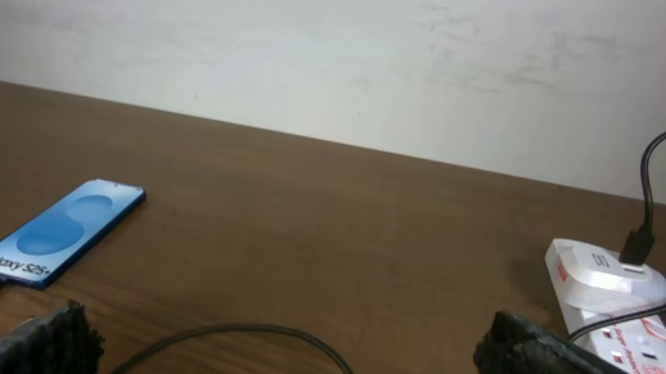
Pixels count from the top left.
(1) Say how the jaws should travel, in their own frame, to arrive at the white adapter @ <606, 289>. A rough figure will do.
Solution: It's 9 in right, 5 in down and 7 in forward.
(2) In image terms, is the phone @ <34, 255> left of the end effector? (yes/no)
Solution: Yes
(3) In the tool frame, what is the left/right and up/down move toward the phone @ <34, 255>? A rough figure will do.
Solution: The alignment correction needed for the phone @ <34, 255> in the gripper's frame is 9 in left and 5 in down.
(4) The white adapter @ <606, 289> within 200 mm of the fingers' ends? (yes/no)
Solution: No
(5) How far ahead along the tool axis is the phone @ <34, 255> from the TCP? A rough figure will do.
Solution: Around 9 in forward.
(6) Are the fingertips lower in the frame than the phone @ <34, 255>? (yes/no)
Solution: Yes.
